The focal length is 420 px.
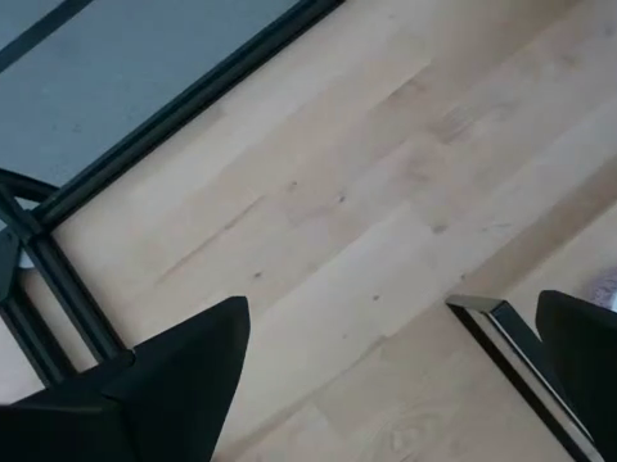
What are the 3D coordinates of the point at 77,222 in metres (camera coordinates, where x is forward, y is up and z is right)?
(0.458, 0.008, -0.239)

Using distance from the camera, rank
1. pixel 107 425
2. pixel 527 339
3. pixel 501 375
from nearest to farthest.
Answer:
1. pixel 107 425
2. pixel 527 339
3. pixel 501 375

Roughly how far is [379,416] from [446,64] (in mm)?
352

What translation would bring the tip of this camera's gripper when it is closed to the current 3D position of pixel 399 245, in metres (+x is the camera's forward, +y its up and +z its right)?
(0.288, 0.006, 0.067)

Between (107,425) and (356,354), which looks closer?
(107,425)

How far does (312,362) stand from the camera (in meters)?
0.396

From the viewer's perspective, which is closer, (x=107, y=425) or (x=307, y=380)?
(x=107, y=425)

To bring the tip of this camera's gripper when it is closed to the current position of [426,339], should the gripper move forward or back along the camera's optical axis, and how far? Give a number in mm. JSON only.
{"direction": "forward", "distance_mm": 272}

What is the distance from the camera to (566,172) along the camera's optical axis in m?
0.377

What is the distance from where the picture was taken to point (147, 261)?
439mm

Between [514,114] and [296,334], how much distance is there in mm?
304

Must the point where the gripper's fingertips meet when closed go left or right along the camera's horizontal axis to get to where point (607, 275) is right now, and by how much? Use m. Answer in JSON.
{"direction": "right", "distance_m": 0.155}

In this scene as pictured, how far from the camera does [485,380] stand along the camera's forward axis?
1.199 feet

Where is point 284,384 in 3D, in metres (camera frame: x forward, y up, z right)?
(0.398, -0.146, -0.022)

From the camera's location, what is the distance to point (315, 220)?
414 mm

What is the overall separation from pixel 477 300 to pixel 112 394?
22.7 cm

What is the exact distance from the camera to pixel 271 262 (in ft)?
1.366

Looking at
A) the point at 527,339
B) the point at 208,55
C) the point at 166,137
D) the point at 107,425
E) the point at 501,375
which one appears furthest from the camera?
the point at 208,55

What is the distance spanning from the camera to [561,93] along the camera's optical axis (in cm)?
38.7

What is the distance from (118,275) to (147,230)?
0.175ft

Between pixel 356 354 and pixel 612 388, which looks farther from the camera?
pixel 356 354

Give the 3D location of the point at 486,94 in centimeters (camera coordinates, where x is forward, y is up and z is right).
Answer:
(40.0, 13.7, 17.8)

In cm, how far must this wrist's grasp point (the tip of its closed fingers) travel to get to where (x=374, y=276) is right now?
29.3

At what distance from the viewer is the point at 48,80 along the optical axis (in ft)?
4.944

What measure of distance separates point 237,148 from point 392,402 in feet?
0.963

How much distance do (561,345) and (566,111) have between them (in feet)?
1.253

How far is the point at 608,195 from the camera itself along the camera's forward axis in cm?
36.6
